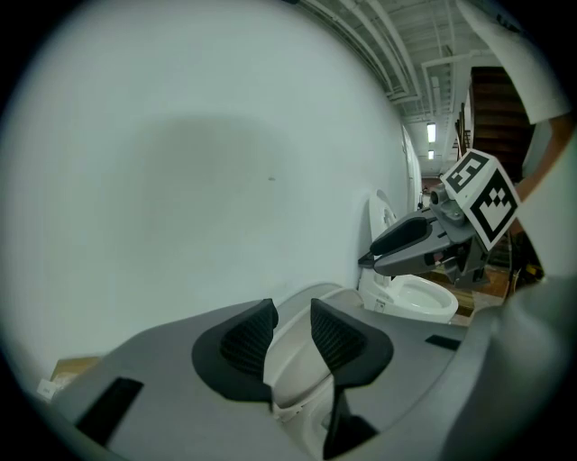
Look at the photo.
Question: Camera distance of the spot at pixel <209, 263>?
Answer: about 31.8 centimetres

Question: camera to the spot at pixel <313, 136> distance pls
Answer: about 49.1 centimetres

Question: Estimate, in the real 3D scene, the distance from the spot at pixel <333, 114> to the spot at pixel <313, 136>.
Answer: about 25.0 centimetres

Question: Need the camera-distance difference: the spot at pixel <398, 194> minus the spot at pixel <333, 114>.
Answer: about 91.6 centimetres

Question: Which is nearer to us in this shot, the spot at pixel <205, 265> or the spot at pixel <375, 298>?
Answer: the spot at pixel <205, 265>

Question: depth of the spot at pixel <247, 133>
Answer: about 33.8 centimetres

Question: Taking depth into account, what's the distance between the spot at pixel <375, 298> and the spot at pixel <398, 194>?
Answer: about 146.1 centimetres

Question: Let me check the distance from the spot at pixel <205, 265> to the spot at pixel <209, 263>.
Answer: about 1.2 centimetres

